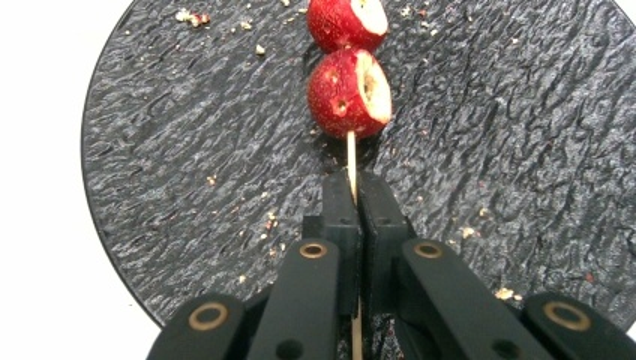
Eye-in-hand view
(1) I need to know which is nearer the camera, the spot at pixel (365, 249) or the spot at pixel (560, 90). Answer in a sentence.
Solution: Between the spot at pixel (365, 249) and the spot at pixel (560, 90), the one that comes first in depth is the spot at pixel (365, 249).
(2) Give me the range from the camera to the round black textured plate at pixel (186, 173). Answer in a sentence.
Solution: Seen from the camera, the round black textured plate at pixel (186, 173) lies at a depth of 11.5 centimeters.
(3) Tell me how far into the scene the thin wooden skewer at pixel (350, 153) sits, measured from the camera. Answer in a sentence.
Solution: As far as I can tell, the thin wooden skewer at pixel (350, 153) is 9.7 centimeters from the camera.
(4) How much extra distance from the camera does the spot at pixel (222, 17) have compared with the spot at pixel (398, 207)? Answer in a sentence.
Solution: Along the optical axis, the spot at pixel (222, 17) lies beyond the spot at pixel (398, 207) by 5.8 centimeters.
